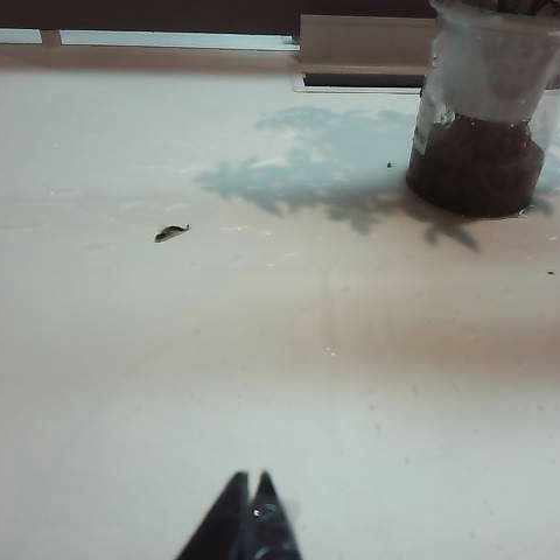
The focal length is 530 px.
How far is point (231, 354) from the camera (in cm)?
28.3
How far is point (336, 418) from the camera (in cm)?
25.5
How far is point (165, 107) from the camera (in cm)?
54.3
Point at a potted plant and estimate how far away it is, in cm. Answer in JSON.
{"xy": [505, 55], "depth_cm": 33.9}
